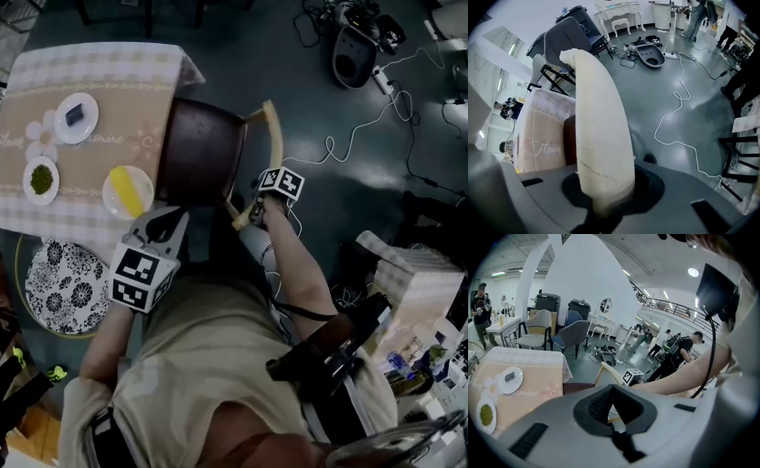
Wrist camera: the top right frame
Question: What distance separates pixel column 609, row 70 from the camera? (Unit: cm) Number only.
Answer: 102.9

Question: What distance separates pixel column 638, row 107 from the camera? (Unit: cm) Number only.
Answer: 73.3

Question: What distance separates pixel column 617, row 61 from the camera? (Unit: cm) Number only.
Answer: 104.3

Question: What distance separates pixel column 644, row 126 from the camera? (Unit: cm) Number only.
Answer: 66.3

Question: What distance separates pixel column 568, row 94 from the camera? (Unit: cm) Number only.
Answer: 117.4

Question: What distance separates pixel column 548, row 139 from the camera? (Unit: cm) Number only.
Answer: 26.9

